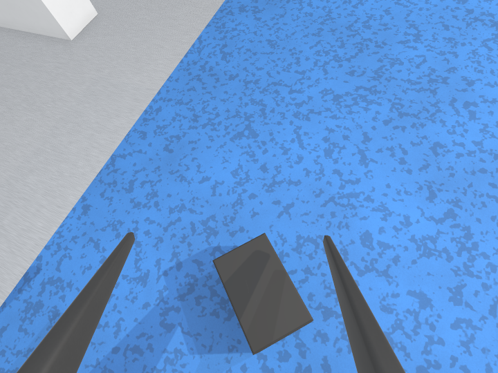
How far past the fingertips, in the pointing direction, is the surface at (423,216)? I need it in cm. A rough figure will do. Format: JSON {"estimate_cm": 5}
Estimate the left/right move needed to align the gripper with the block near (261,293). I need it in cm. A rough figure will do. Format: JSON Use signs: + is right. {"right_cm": 2}
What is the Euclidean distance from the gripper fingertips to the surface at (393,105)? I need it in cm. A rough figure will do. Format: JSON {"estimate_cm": 20}
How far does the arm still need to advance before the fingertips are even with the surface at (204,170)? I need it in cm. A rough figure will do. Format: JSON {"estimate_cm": 10}
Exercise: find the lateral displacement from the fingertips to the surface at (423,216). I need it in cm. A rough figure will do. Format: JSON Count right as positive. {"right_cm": 14}
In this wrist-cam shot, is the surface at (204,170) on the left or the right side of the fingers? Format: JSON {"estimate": "left"}
